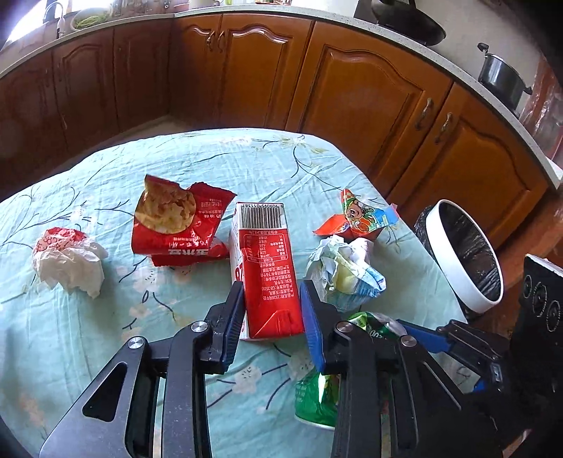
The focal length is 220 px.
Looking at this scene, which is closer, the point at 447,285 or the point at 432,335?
the point at 432,335

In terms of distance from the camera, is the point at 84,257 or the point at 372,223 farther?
the point at 372,223

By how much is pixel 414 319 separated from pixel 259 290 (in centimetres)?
16.1

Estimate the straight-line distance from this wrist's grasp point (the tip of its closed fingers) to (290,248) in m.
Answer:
0.028

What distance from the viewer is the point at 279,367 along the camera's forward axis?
126 millimetres

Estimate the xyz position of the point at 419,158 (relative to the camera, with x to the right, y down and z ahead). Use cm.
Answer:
(43.3, -21.4, 49.7)

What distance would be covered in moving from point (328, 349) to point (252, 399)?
8.2 centimetres

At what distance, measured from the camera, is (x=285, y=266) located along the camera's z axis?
12.6cm

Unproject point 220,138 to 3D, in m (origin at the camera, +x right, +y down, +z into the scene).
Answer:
(-0.073, -0.134, 0.287)

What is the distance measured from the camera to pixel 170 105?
109.4 centimetres

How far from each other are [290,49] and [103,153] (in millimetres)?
637

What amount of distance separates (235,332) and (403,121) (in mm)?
651

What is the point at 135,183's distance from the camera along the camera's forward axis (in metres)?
0.201

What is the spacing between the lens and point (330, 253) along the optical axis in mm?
157

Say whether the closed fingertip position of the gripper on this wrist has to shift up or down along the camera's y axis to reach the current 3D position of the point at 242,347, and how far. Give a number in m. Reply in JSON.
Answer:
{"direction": "down", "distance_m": 0.043}

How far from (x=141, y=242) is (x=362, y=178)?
0.913ft

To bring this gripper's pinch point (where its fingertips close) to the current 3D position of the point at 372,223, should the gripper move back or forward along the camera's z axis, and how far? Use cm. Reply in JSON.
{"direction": "forward", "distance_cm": 5.2}

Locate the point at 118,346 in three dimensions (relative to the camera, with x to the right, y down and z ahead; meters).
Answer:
(-0.105, 0.079, 0.107)

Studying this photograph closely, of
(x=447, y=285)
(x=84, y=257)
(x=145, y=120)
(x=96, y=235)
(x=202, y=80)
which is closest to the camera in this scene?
(x=84, y=257)

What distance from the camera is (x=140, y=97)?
2.974 ft

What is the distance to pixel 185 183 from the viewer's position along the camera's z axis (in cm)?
21.7

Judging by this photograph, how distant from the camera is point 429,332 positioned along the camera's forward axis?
11.7 centimetres

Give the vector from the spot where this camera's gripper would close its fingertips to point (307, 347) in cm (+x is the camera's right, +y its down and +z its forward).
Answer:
(2.6, 4.8, 0.8)

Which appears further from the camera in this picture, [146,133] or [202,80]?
[146,133]

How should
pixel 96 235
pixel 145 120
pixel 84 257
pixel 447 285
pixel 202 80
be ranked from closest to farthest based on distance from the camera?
pixel 84 257
pixel 96 235
pixel 447 285
pixel 202 80
pixel 145 120

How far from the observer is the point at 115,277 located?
5.40 inches

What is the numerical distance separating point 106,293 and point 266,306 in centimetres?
12.5
